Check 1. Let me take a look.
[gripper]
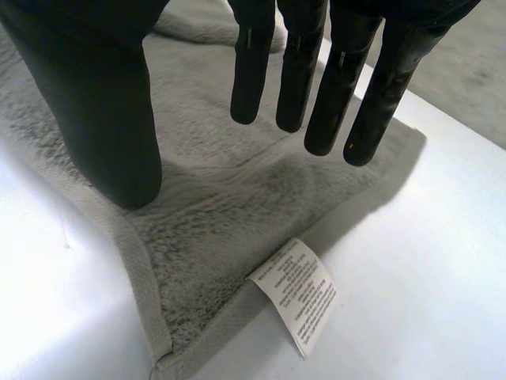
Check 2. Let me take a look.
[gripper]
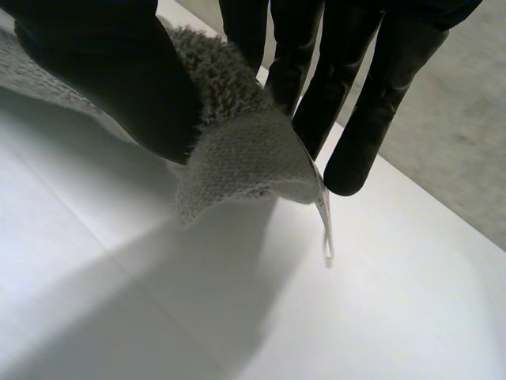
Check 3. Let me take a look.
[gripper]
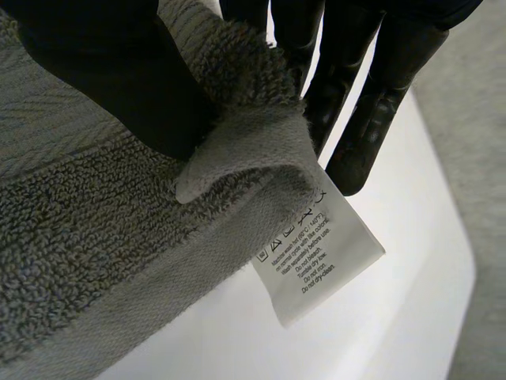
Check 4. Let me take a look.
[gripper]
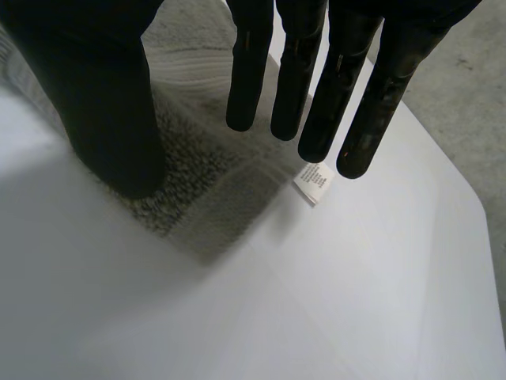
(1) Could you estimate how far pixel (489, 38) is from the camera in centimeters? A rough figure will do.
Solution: 49 cm
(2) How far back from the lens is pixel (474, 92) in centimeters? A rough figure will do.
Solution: 53 cm
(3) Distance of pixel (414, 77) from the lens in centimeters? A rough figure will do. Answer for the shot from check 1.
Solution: 58 cm
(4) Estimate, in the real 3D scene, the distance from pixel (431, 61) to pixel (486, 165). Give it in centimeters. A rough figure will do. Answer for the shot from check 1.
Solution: 21 cm
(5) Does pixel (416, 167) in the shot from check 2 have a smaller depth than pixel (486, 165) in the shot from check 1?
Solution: nope
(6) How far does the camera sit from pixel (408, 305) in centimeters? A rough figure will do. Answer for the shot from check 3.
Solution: 36 cm
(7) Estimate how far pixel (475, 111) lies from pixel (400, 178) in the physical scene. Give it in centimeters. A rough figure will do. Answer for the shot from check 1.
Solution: 26 cm
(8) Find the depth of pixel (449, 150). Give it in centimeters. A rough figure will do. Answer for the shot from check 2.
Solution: 55 cm
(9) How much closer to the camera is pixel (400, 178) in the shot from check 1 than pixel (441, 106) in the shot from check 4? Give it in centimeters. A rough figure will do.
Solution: 16 cm
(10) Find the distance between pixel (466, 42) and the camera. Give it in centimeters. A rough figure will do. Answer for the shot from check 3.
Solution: 48 cm
